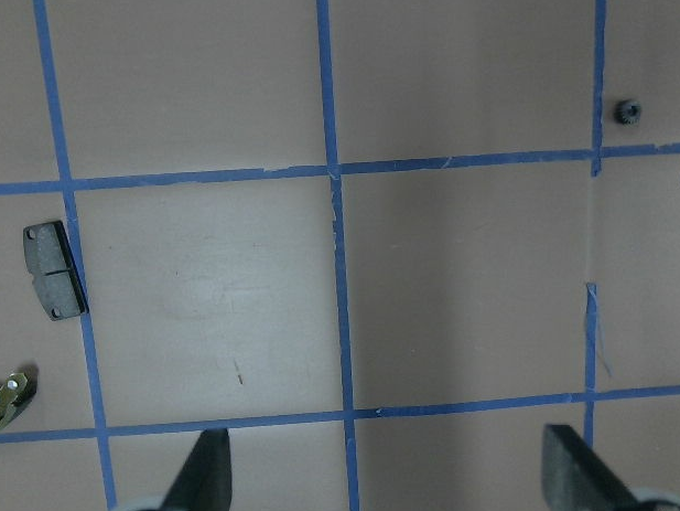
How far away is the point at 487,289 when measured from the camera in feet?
1.597

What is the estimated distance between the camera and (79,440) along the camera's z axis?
50.0 cm

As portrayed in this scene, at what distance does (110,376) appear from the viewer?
48.9cm

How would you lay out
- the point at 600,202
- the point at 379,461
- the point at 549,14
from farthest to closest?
the point at 379,461
the point at 600,202
the point at 549,14

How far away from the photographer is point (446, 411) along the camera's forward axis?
50.7cm

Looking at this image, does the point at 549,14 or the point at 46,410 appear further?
the point at 46,410

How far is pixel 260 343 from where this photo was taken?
489 millimetres

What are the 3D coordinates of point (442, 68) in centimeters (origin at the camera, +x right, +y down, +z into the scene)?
(9.1, -16.5, 45.0)

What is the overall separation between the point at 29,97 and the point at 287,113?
8.80 inches

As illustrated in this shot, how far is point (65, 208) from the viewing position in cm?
46.1

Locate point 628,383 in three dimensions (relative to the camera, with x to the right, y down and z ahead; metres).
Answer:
(0.289, 0.128, 0.509)

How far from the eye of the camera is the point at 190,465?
0.123 metres

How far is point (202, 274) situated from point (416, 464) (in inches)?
11.18

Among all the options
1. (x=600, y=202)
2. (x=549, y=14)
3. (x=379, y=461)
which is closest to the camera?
(x=549, y=14)

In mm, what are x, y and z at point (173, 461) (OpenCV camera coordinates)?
(-164, 204, 507)

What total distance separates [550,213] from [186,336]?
36.0cm

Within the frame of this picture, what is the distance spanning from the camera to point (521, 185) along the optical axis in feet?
1.544

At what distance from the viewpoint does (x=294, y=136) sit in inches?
17.97

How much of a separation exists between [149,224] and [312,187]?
15.2 cm

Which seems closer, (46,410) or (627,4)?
(627,4)

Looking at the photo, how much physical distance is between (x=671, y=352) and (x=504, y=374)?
0.169 meters

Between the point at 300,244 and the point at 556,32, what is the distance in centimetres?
29.5
